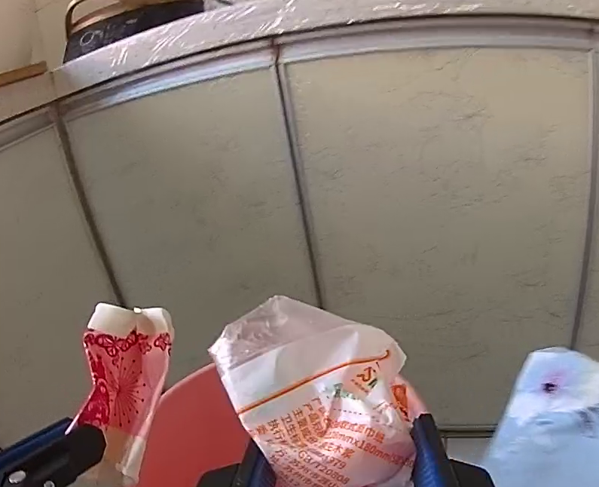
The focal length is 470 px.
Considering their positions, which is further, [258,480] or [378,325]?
[378,325]

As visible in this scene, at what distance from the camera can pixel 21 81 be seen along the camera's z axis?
1.867 ft

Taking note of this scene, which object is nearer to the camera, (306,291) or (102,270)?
(306,291)

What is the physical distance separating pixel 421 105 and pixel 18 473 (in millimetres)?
537

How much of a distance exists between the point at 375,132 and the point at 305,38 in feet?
0.484

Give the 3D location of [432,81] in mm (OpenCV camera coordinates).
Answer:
(153, -198, 521)

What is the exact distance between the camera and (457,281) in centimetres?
62.7

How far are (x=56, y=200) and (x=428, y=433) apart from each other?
0.720 m

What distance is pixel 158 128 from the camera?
25.19 inches

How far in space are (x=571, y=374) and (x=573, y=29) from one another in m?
0.405

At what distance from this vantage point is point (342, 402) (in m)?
0.105

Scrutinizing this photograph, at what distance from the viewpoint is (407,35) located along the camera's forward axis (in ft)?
1.650

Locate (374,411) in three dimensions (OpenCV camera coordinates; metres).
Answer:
(0.017, 0.039, 0.102)

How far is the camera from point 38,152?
63.1 centimetres

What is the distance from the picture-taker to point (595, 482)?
0.682 ft

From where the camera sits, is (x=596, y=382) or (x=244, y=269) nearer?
(x=596, y=382)

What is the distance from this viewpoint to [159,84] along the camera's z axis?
609 mm

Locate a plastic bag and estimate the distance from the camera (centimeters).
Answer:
[327, 409], 10.4 centimeters
